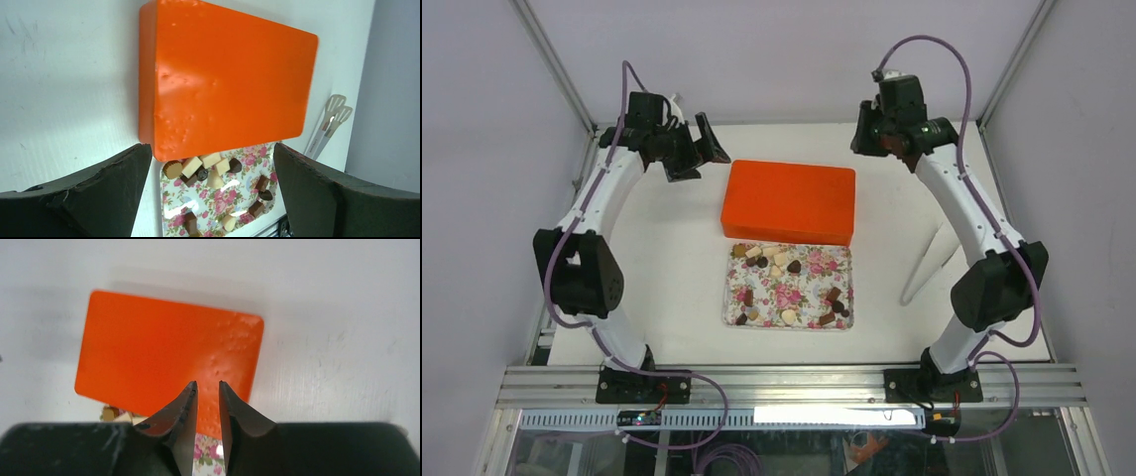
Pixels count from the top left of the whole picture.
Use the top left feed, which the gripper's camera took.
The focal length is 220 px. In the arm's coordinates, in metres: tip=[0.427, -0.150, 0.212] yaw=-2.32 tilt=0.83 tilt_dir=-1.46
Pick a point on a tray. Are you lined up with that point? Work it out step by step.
Tray: at (217, 197)
Going straight down, the gripper lands at: (132, 102)
Error right in the image ≈ 0.147 m
Error up in the image ≈ -0.213 m
Image right, in the arm's axes = (cos(yaw), sin(yaw)) = (cos(-2.32), sin(-2.32)) = (-0.681, -0.732)
Image up, in the arm's axes = (-sin(yaw), cos(yaw)) = (0.732, -0.681)
Move = error right × image right + error up × image up = 0.147 × (-0.681, -0.732) + (-0.213) × (0.732, -0.681) = (-0.256, 0.037) m
New position = tip + move = (0.427, -0.150) + (-0.256, 0.037) = (0.171, -0.113) m
Distance to move = √((-0.256)² + 0.037²) = 0.259 m
Lined up (within 0.02 m)? 0.259 ≥ 0.02, so no
